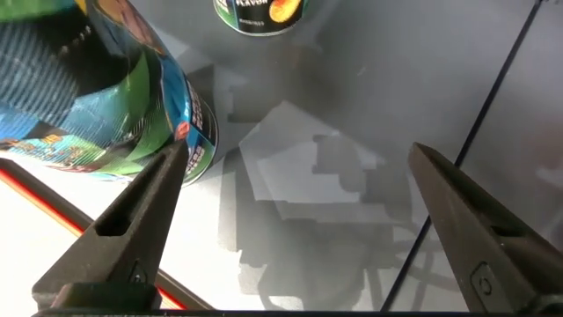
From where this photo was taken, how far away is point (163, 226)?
9.6 cm
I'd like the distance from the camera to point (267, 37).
20.4 cm
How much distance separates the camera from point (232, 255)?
16.6 cm
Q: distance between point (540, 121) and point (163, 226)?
22.0 cm
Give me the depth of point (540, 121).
17.5 cm
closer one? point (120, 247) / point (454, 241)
point (120, 247)
